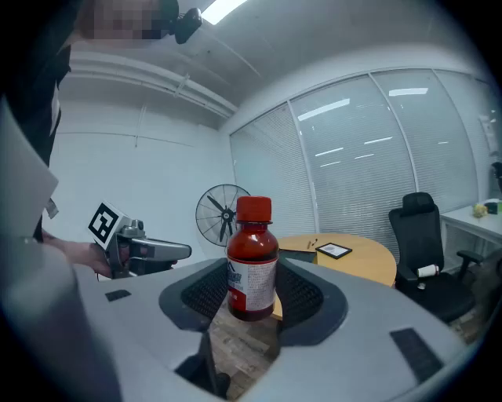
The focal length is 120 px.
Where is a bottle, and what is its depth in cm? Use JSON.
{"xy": [253, 247], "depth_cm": 9.5}
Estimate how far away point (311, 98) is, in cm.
107.3
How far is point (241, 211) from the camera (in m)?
0.105
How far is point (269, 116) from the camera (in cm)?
142.5
